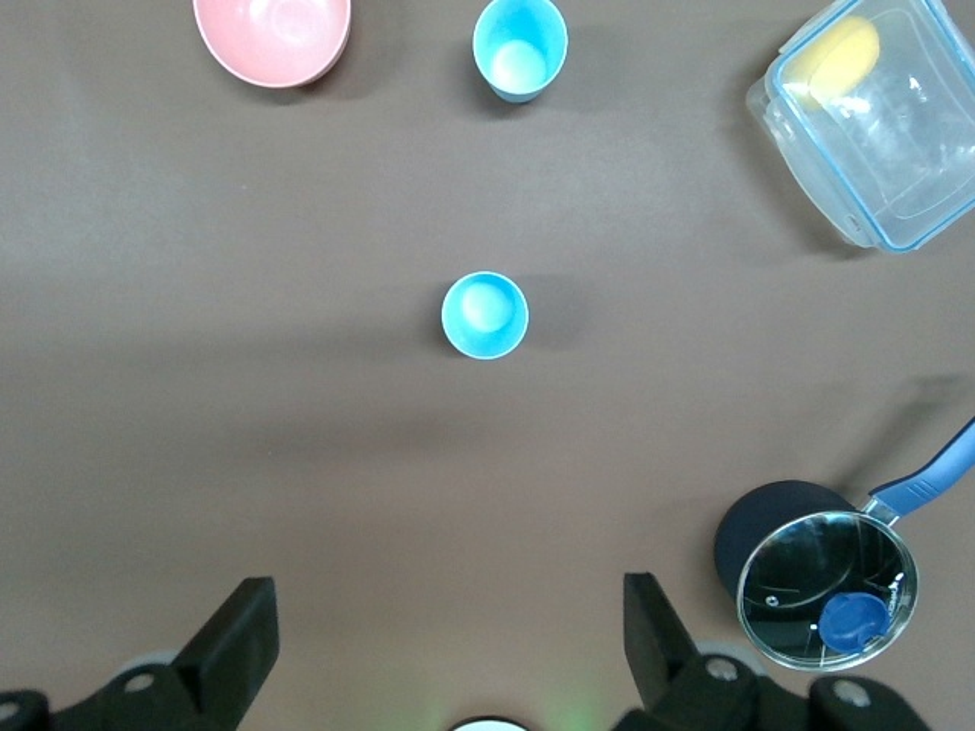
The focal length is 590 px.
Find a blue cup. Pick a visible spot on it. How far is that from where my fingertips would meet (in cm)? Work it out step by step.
Where the fingertips would meet: pixel (452, 582), depth ≈ 16.4 cm
Blue cup: pixel (520, 34), depth ≈ 52.7 cm
Forward = object depth - fingertip depth = 52.7 - 16.4 = 36.3 cm
Right of the fingertips ≈ 3.7 cm
Down from the fingertips ≈ -36.0 cm
Total distance = √(forward² + right² + down²) = √(36.3² + 3.7² + (-36.0)²) = 51.3 cm
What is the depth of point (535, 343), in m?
0.60
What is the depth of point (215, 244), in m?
0.59
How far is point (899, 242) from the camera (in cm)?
52.3
